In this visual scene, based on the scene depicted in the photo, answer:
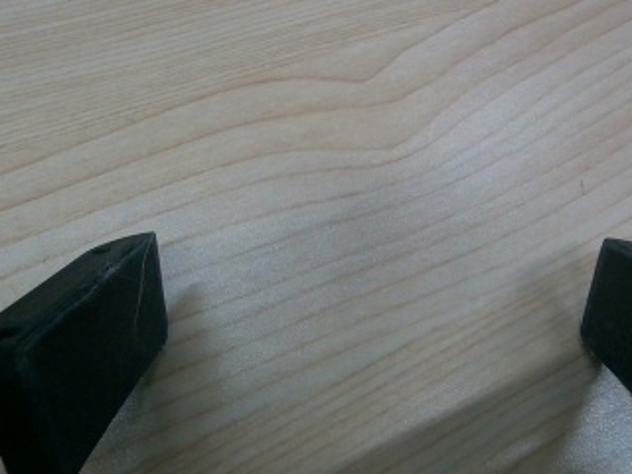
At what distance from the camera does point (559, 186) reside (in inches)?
4.35

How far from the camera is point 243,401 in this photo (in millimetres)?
92

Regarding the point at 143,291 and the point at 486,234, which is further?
the point at 486,234

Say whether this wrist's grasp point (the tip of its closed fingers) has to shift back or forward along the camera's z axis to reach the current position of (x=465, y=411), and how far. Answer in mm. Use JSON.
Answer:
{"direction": "back", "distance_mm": 22}

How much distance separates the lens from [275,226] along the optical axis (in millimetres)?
108

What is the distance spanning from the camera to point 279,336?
9.7 centimetres

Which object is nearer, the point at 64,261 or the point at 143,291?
the point at 143,291

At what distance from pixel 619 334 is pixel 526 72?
8.6cm

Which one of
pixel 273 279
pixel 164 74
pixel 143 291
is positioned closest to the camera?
pixel 143 291

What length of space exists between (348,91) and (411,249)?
0.052m

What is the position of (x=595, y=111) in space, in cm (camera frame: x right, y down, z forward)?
(8.1, -3.6, 12.0)

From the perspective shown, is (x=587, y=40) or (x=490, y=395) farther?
(x=587, y=40)

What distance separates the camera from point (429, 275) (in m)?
0.102

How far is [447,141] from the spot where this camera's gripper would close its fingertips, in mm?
40

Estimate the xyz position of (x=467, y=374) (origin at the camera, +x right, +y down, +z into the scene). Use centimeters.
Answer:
(3.3, 3.0, 9.3)

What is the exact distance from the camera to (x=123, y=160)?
4.59 inches

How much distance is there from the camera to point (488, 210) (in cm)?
10.8

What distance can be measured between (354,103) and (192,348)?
7.9cm

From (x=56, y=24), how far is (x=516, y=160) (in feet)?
0.482

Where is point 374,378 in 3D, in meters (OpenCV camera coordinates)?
(0.013, 0.031, 0.093)

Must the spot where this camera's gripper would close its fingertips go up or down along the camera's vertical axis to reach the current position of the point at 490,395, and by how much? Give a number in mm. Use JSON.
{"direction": "down", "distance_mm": 28}

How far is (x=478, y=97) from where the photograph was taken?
123mm

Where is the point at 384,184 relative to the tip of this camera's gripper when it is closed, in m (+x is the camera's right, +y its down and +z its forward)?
(0.003, -0.020, 0.000)

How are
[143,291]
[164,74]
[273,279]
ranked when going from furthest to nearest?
[164,74] > [273,279] > [143,291]

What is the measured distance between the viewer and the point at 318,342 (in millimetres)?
96
